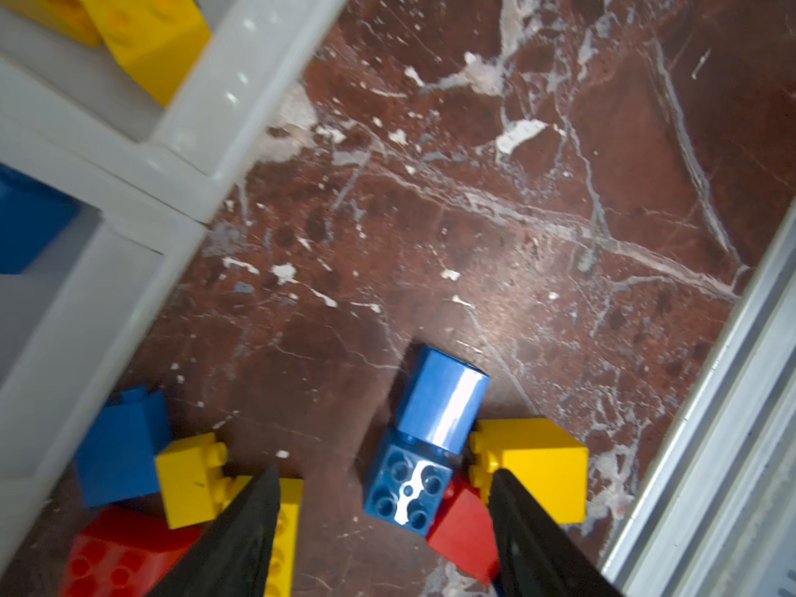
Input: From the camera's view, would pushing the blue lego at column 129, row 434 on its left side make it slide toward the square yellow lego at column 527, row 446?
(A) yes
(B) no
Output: (A) yes
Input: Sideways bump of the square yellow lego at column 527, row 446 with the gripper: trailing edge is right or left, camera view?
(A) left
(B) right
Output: (A) left
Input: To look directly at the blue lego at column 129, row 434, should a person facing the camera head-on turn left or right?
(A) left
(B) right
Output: (B) right
